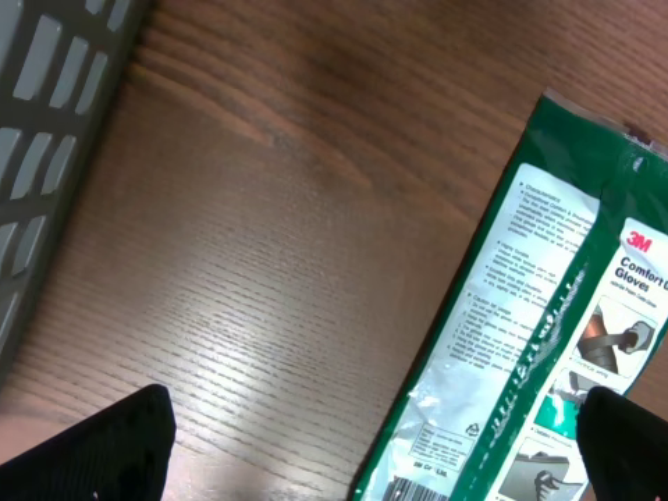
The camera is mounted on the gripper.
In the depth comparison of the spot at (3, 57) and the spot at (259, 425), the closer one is the spot at (3, 57).
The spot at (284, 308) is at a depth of 256 mm.
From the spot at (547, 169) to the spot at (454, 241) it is 65 mm.
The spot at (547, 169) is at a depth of 242 mm.
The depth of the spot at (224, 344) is 258 mm.
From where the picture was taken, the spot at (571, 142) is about 243 mm away.
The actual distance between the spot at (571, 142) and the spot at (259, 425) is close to 240 mm.
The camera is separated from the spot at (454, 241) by 254 mm.
